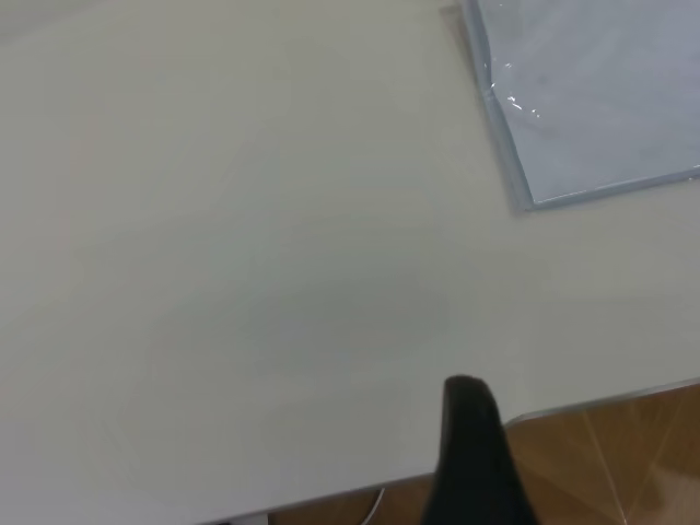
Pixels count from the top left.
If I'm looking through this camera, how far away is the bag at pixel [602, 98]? From where the picture was taken, the bag at pixel [602, 98] is about 22 inches away.
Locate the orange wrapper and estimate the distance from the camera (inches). I can't find the orange wrapper in this picture.
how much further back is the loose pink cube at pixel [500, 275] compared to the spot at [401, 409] I'd need a view that shows the loose pink cube, and this one doesn't.
